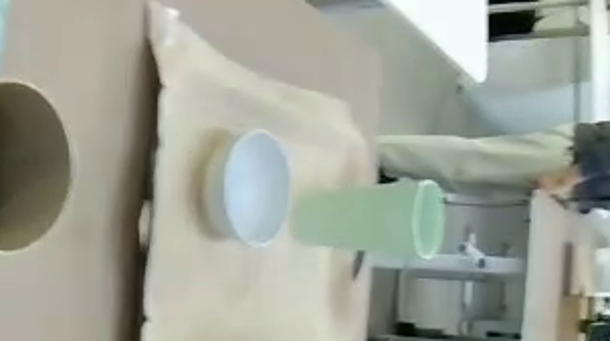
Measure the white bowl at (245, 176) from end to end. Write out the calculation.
True span ≈ 10.9 cm
Edges: (246, 134), (246, 243)
Apparent span = 243 − 134 = 109 px
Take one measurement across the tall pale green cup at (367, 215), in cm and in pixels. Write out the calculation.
True span ≈ 6.9 cm
Edges: (367, 188), (367, 251)
Apparent span = 251 − 188 = 63 px
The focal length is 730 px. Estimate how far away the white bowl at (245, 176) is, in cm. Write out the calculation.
Depth = focal length × true span ÷ apparent span = 730 × 10.9 ÷ 109 = 73.0 cm
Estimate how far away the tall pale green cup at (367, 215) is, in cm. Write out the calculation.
Depth = focal length × true span ÷ apparent span = 730 × 6.9 ÷ 63 = 80.0 cm
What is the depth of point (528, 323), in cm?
203.6
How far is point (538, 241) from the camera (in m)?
2.116
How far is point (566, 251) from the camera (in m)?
2.392
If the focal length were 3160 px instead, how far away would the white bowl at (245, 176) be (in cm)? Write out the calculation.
Depth = focal length × true span ÷ apparent span = 3160 × 10.9 ÷ 109 = 316.0 cm
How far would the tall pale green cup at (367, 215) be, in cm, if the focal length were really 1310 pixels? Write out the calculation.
Depth = focal length × true span ÷ apparent span = 1310 × 6.9 ÷ 63 = 143.5 cm
